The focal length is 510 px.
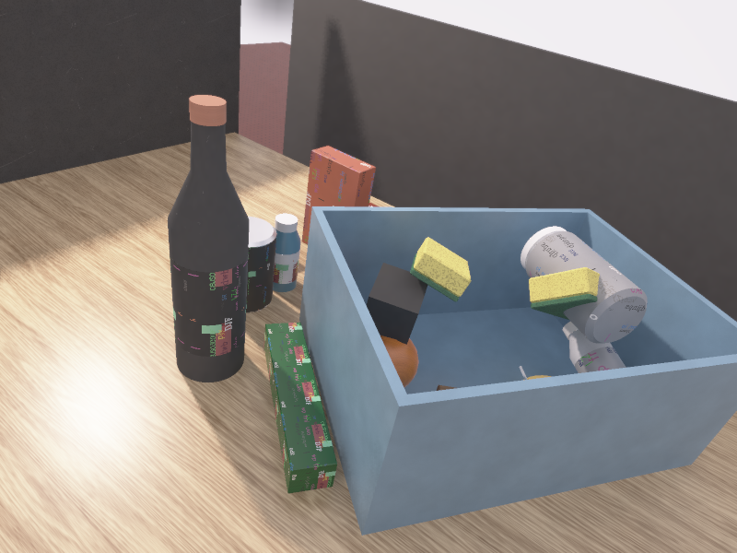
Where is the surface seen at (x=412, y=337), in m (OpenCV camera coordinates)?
(0.059, 0.082, 0.685)

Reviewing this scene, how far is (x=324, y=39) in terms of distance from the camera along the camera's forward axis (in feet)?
3.90

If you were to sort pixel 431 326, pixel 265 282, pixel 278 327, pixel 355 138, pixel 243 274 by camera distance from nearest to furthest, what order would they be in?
pixel 243 274 < pixel 278 327 < pixel 265 282 < pixel 431 326 < pixel 355 138

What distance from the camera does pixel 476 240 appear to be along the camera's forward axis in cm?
68.0

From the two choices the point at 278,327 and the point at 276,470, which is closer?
the point at 276,470

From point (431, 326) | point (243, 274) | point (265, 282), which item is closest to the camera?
point (243, 274)

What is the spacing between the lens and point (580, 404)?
0.43 metres

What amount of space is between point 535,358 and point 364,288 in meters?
0.25

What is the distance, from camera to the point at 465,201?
1.13 metres

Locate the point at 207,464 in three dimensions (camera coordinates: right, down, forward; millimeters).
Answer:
(-153, 180, 485)

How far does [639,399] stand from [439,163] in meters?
0.77

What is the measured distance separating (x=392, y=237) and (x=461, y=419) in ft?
0.97

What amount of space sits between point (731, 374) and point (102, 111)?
40.11 inches

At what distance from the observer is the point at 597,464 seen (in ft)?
1.68

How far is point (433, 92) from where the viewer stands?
3.550ft

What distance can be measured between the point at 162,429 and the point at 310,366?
0.16 meters

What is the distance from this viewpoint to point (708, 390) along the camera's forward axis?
0.49 m

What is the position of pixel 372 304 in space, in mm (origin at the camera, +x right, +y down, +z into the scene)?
(4, 30, 536)

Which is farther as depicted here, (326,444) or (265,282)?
(265,282)

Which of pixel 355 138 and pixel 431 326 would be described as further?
pixel 355 138

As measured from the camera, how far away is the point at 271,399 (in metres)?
0.56

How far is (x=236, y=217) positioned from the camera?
479mm

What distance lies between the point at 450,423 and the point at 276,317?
34.7 centimetres
